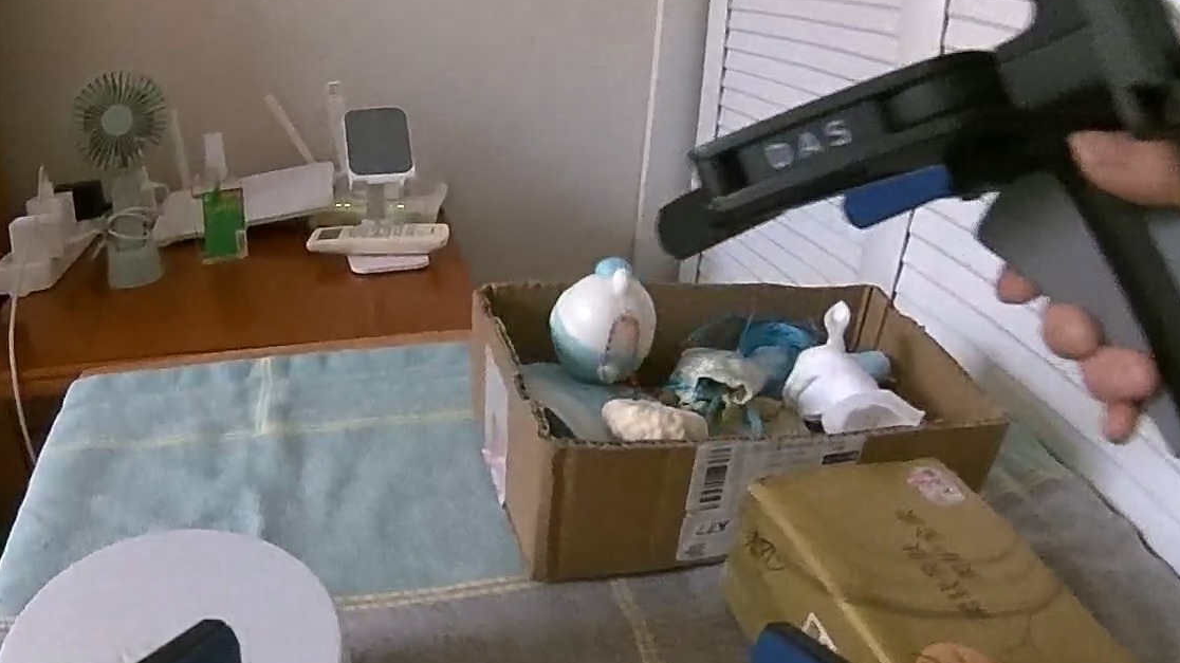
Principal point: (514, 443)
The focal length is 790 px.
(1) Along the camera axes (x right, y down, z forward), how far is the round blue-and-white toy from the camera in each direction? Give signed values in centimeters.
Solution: (4.4, -4.4, 32.8)
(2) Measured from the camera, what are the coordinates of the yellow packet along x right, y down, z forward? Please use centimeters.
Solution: (12.9, 4.2, 21.4)
